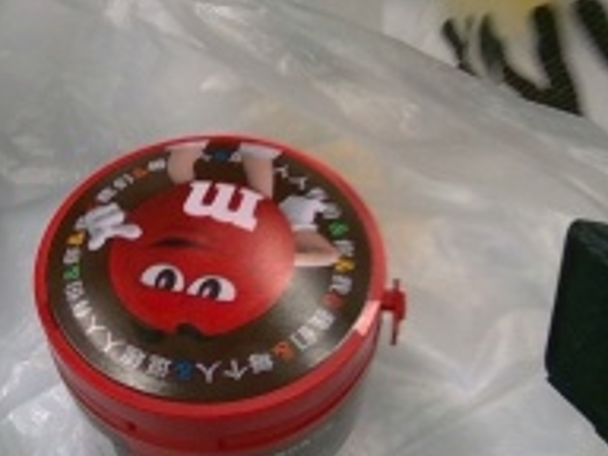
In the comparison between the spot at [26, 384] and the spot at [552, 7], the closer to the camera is the spot at [552, 7].
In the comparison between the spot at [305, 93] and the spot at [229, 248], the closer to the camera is the spot at [229, 248].
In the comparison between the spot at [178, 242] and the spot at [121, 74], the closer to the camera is the spot at [178, 242].
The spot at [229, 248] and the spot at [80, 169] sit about 13.5 centimeters from each other.
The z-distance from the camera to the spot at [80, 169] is 23.9 centimeters.
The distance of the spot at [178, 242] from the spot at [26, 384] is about 9.0 centimeters.
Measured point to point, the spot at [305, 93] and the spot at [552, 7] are 13.3 centimeters apart.
